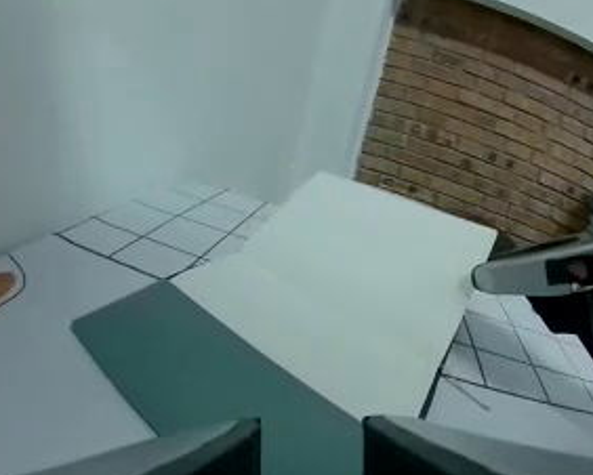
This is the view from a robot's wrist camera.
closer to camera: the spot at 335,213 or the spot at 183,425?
spot at 183,425
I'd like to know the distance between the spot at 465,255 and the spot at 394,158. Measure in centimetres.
107.8
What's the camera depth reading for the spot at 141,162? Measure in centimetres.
39.4
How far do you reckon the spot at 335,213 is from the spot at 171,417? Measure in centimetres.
24.4
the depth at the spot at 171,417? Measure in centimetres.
15.0
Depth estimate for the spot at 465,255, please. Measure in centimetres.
27.1
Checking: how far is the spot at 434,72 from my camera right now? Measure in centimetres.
110.0
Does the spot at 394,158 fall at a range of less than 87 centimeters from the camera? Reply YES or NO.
NO
